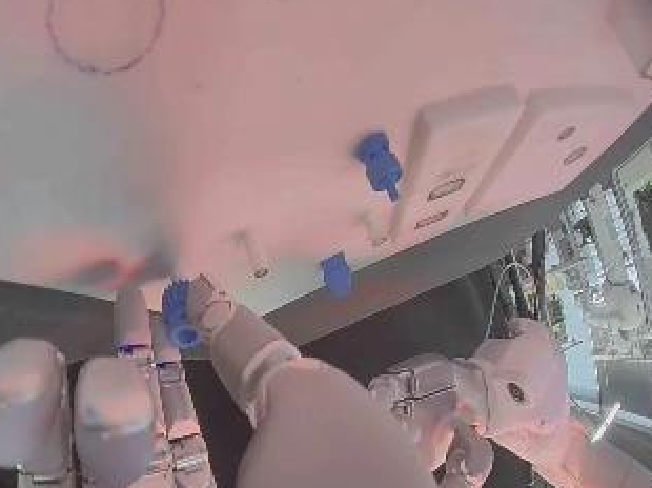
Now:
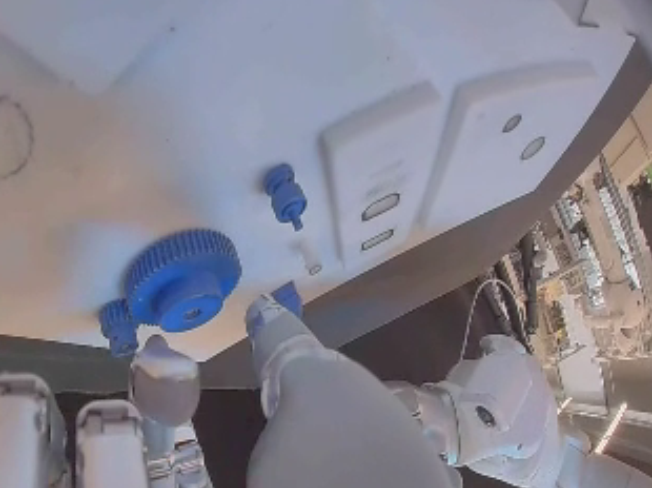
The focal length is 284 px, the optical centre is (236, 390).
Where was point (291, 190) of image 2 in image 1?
[389, 160]
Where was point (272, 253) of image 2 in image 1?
[335, 222]
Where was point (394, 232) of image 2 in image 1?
[447, 214]
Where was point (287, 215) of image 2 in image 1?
[382, 184]
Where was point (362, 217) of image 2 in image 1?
[428, 197]
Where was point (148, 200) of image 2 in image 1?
[252, 142]
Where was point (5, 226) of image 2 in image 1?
[86, 140]
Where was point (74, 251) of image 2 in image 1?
[156, 187]
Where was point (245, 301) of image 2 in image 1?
[294, 268]
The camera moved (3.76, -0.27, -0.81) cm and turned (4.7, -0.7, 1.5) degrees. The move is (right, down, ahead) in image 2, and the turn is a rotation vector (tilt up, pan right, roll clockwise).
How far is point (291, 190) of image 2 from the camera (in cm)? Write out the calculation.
In image 1: (389, 160)
Lens distortion: too large to triangulate
Depth by eye ≈ 10.1 cm
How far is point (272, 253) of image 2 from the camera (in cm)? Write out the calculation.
In image 1: (335, 222)
Lens distortion: too large to triangulate
Depth by eye ≈ 16.4 cm
